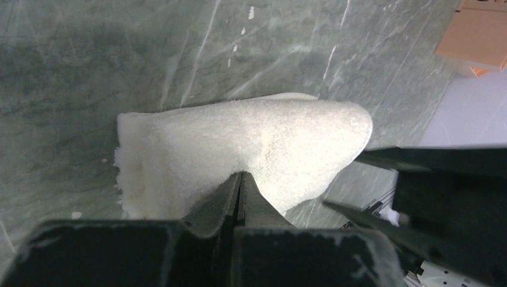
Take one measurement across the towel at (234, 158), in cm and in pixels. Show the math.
True size ≈ 15.5 cm
Endpoints: (119, 172), (366, 144)
Size in pixels = sqrt((366 - 119)^2 + (172 - 144)^2) = 249 px
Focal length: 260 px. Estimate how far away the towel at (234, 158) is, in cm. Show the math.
Depth = focal length * true size / size in pixels = 260 * 15.5 / 249 = 16.2 cm
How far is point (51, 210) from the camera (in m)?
0.12
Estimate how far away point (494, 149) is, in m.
0.17
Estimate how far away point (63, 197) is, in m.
0.12
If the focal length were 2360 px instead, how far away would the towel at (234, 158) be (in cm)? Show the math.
Depth = focal length * true size / size in pixels = 2360 * 15.5 / 249 = 146.9 cm
